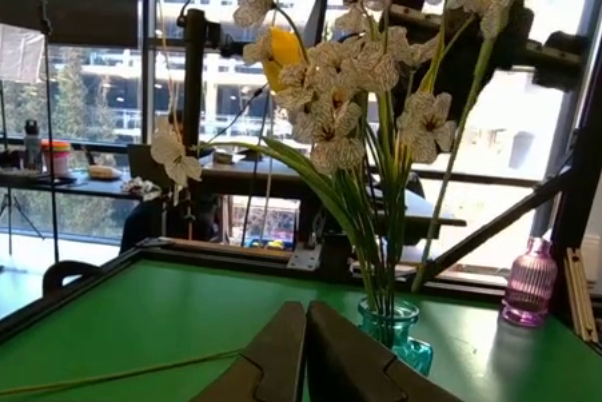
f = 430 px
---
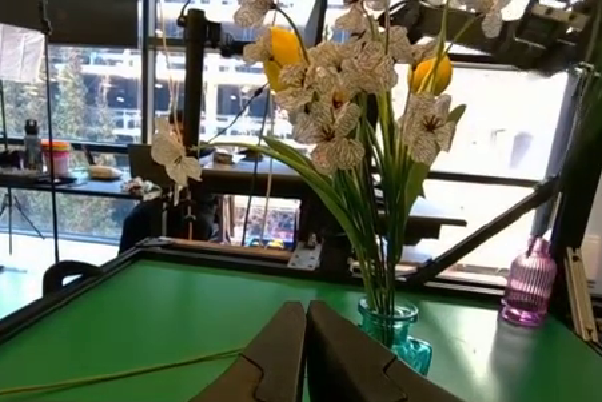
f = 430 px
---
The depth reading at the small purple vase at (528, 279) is 639mm.
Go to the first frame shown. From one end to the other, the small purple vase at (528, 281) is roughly 137mm.
